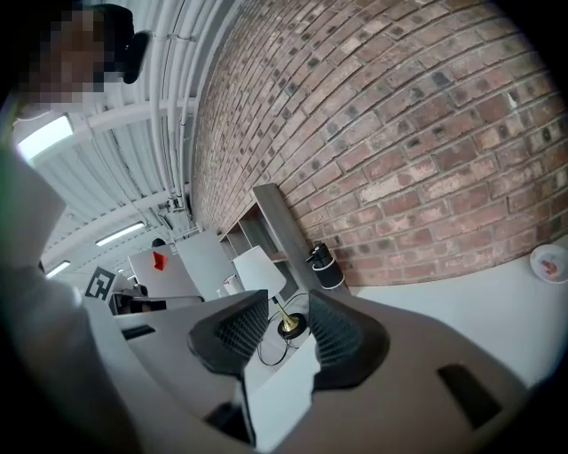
- the point at x=300, y=161 further from lens than the point at x=234, y=241
Format: JSON
- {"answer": false}
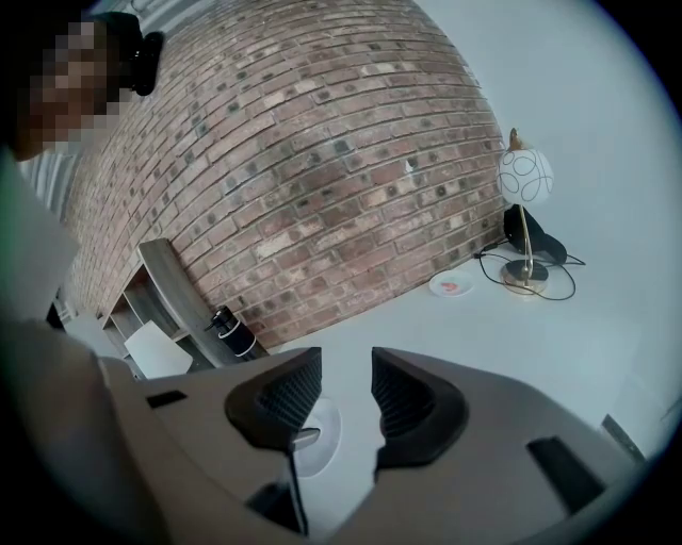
- the point at x=245, y=220 further from lens than the point at x=429, y=226
Format: JSON
- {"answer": false}
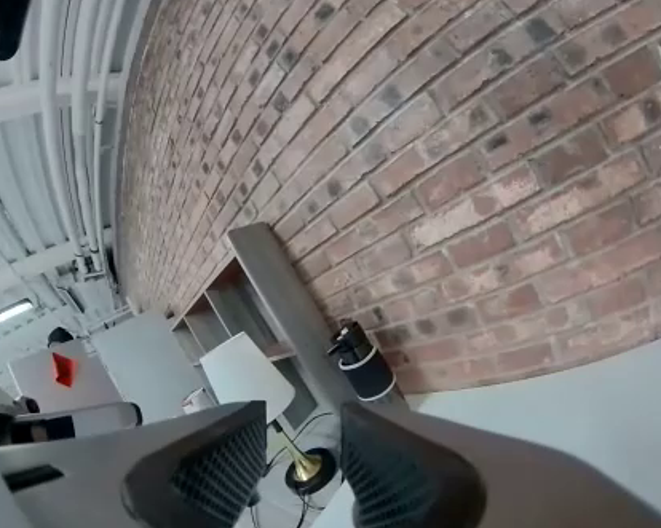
- the point at x=292, y=248 further from lens than the point at x=511, y=244
Format: JSON
- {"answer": true}
